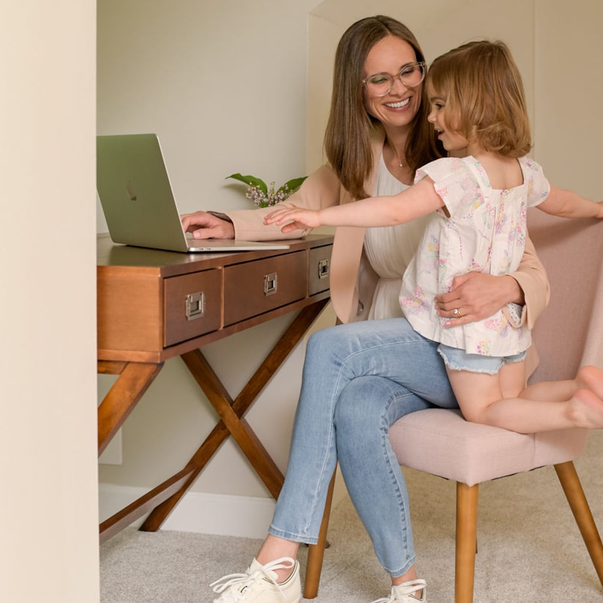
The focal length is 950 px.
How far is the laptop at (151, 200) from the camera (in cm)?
196.1
